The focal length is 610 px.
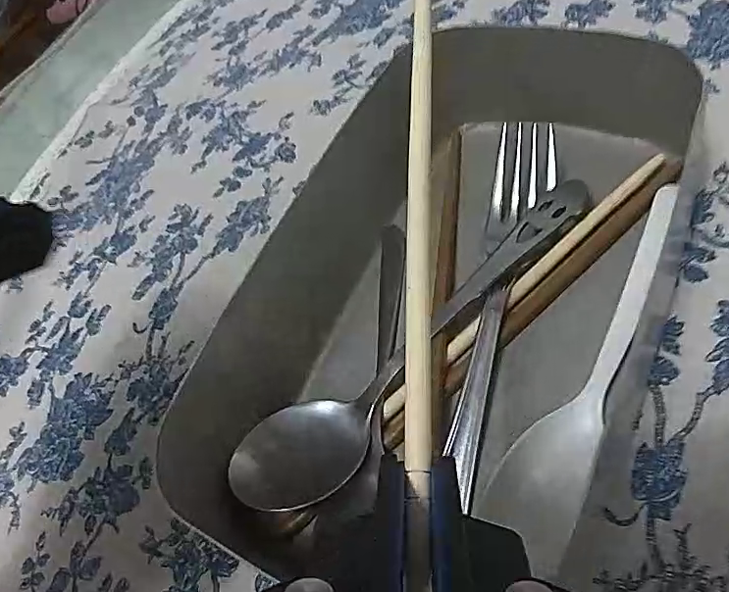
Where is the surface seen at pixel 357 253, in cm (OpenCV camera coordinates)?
(-0.3, -1.7, 24.1)

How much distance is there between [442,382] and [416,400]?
0.08m

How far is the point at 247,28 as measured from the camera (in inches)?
16.95

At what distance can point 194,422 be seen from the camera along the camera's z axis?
0.18 metres

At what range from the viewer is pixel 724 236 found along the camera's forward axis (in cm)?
19.4

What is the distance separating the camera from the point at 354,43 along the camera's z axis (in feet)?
1.17

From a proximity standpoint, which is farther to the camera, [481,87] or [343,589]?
[481,87]

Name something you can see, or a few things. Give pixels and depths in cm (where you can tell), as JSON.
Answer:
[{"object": "metal tray", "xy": [616, 59], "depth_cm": 20.1}, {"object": "pale chopstick", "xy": [419, 216]}]

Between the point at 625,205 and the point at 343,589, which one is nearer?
the point at 343,589

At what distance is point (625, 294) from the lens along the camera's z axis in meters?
0.19

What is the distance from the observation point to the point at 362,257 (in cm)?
24.3

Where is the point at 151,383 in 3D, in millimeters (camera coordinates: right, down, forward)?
(-98, 39, 264)

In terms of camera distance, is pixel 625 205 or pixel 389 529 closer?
pixel 389 529

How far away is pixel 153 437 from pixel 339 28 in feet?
0.91

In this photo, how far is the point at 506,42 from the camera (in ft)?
0.73

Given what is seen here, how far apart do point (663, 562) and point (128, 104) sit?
46.2 centimetres

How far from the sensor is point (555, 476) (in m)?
0.16

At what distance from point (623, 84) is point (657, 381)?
115mm
